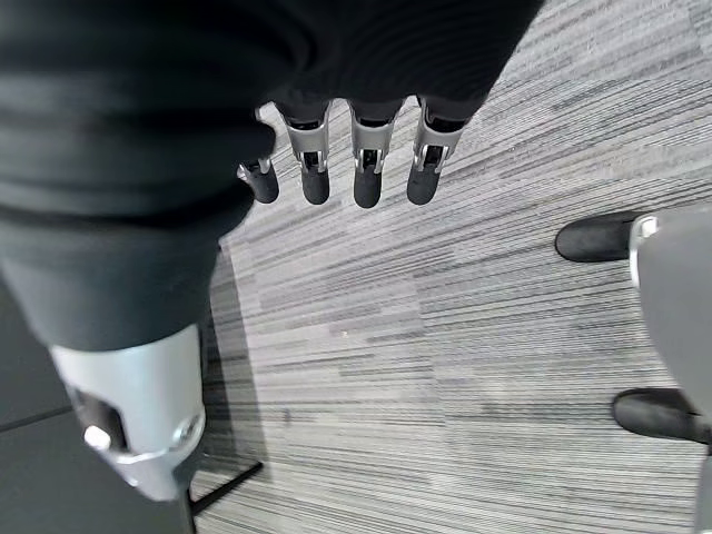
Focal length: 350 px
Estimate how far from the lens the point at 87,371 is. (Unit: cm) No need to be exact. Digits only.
6
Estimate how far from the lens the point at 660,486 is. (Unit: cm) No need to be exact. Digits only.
48
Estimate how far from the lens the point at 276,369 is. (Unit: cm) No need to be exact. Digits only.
90
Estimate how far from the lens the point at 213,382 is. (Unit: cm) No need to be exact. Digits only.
108
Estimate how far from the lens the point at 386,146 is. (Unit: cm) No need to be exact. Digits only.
17
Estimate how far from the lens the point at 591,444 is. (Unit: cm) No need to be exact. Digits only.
52
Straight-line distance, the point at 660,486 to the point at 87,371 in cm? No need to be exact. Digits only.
69
